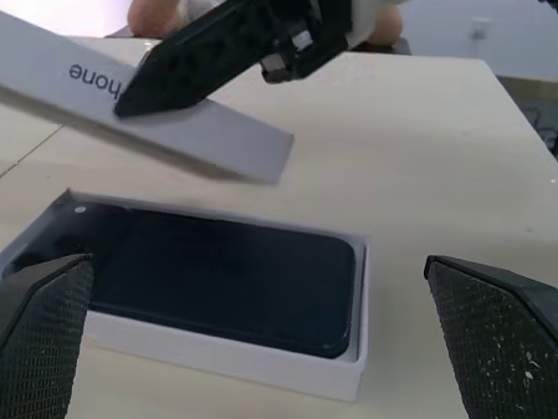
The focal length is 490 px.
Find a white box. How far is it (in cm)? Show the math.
Position in the image: (44, 56)
Edge pixels: (58, 105), (83, 46)
Size in pixels = √((83 - 58)² + (105 - 46)²) = 64 px
Actual size ≈ 2.5 cm
Depth = focal length · actual size / size in pixels = 490 · 2.5 / 64 = 19.1 cm
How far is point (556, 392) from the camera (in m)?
0.06
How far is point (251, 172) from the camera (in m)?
0.27
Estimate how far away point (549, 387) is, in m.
0.07
